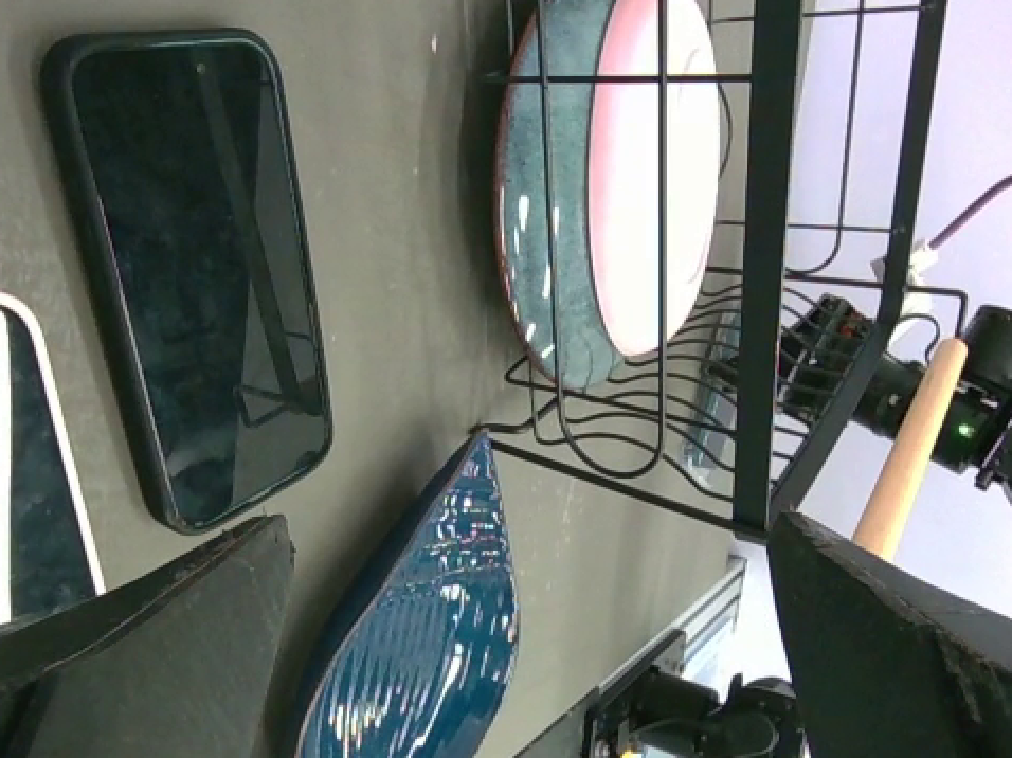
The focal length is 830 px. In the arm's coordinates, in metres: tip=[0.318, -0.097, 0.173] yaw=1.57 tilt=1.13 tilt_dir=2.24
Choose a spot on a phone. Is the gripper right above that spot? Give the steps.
Phone: at (168, 130)
Going straight down, the gripper lands at: (67, 425)
Error right in the picture ≈ 0.040 m
Error up in the picture ≈ 0.078 m
Picture right, in the arm's axes = (cos(yaw), sin(yaw)) = (cos(1.57), sin(1.57)) = (0.001, 1.000)
Picture up, in the arm's axes = (-sin(yaw), cos(yaw)) = (-1.000, 0.001)
Move = error right × picture right + error up × picture up = 0.040 × (0.001, 1.000) + 0.078 × (-1.000, 0.001) = (-0.078, 0.040) m
Goal = tip + move = (0.318, -0.097) + (-0.078, 0.040) = (0.240, -0.057) m
Distance to move = √((-0.078)² + 0.040²) = 0.088 m
Lined up (within 0.02 m)? 0.088 ≥ 0.02, so no
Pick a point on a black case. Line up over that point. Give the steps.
Black case: at (66, 56)
Going straight down, the gripper lands at: (67, 425)
Error right in the picture ≈ 0.013 m
Error up in the picture ≈ 0.095 m
Picture right, in the arm's axes = (cos(yaw), sin(yaw)) = (cos(1.57), sin(1.57)) = (0.001, 1.000)
Picture up, in the arm's axes = (-sin(yaw), cos(yaw)) = (-1.000, 0.001)
Move = error right × picture right + error up × picture up = 0.013 × (0.001, 1.000) + 0.095 × (-1.000, 0.001) = (-0.095, 0.013) m
Goal = tip + move = (0.318, -0.097) + (-0.095, 0.013) = (0.223, -0.084) m
Distance to move = √((-0.095)² + 0.013²) = 0.096 m
Already lined up (within 0.02 m)? 0.096 ≥ 0.02, so no
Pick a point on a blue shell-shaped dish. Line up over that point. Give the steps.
Blue shell-shaped dish: at (413, 661)
Going straight down, the gripper lands at: (67, 425)
Error right in the picture ≈ 0.139 m
Error up in the picture ≈ -0.145 m
Picture right, in the arm's axes = (cos(yaw), sin(yaw)) = (cos(1.57), sin(1.57)) = (0.001, 1.000)
Picture up, in the arm's axes = (-sin(yaw), cos(yaw)) = (-1.000, 0.001)
Move = error right × picture right + error up × picture up = 0.139 × (0.001, 1.000) + (-0.145) × (-1.000, 0.001) = (0.145, 0.139) m
Goal = tip + move = (0.318, -0.097) + (0.145, 0.139) = (0.463, 0.042) m
Distance to move = √(0.145² + 0.139²) = 0.201 m
Already lined up (within 0.02 m)? 0.201 ≥ 0.02, so no
